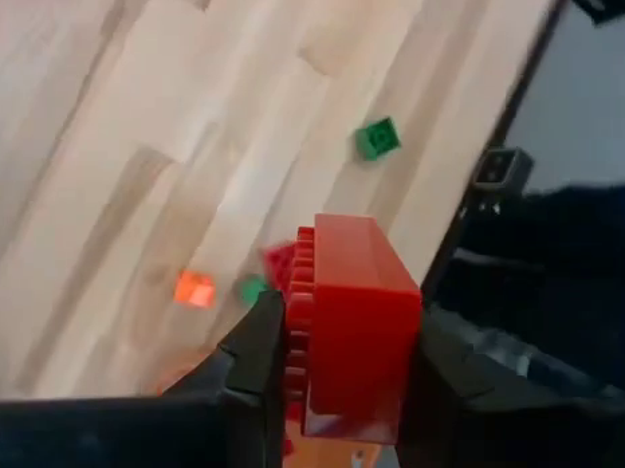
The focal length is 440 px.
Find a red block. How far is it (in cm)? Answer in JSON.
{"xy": [352, 298], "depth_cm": 8.1}
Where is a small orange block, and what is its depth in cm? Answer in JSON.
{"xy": [193, 290], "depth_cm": 37.0}
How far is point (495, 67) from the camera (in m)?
0.47
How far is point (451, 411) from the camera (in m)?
0.06
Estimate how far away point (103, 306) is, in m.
0.38
